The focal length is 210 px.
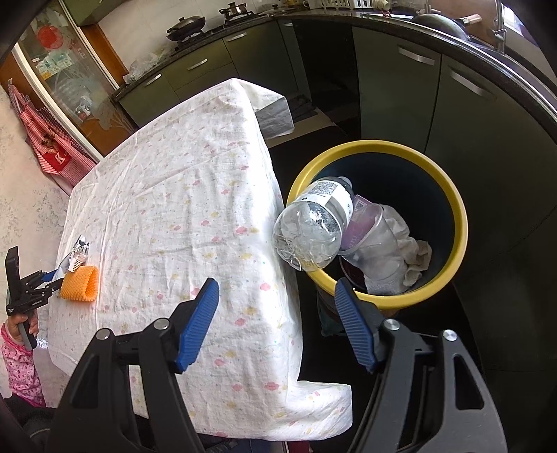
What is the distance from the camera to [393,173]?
11.23 inches

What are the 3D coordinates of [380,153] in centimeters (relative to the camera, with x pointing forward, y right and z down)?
(27.6, 15.4, -11.2)

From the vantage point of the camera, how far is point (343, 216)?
0.650 feet

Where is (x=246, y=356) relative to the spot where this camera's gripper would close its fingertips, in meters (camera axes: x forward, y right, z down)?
(0.020, -0.025, 0.066)

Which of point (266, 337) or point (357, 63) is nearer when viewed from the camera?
point (266, 337)

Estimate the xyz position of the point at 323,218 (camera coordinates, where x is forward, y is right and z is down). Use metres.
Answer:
(0.184, 0.042, -0.009)

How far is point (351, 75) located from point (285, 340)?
3.189ft

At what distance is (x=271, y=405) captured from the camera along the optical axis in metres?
0.125

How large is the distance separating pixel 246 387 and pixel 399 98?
0.792 m

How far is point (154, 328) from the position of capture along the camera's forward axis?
0.068 meters

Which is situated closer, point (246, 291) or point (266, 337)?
point (266, 337)

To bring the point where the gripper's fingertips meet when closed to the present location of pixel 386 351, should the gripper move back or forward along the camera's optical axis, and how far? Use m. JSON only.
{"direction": "back", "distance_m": 0.067}

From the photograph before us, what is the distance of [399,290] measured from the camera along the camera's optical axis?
0.253 meters

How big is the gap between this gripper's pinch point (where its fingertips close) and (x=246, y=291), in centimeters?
5.6

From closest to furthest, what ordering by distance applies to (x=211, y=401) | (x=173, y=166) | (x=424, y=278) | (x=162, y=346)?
(x=162, y=346)
(x=211, y=401)
(x=424, y=278)
(x=173, y=166)

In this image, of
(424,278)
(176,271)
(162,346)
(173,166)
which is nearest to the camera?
(162,346)

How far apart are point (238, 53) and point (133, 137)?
121.7 centimetres

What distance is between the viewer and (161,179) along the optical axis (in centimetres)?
29.6

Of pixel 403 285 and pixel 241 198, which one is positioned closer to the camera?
pixel 241 198

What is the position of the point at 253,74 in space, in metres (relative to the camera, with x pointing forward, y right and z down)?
(1.268, -0.169, -1.132)

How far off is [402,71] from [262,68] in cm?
118.4

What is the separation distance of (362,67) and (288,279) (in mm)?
823

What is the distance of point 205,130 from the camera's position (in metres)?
0.329

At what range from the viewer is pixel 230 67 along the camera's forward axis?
1.177 meters

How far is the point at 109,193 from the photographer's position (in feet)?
1.160

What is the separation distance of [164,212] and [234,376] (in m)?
0.216

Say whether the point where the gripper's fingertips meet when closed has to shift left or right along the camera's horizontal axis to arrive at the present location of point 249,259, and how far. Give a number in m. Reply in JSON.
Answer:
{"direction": "left", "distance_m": 0.025}
